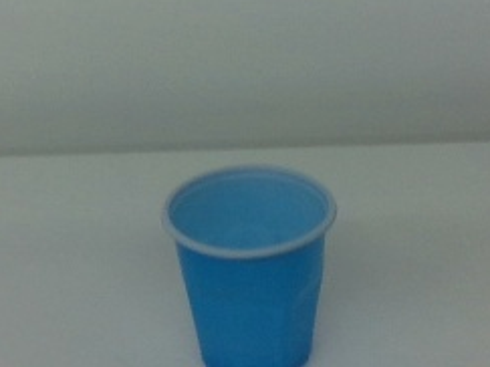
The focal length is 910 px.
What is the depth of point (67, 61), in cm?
63.9
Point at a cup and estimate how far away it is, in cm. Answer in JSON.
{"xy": [249, 273], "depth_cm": 34.3}
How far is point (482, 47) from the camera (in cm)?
62.1
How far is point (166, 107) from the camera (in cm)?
65.0
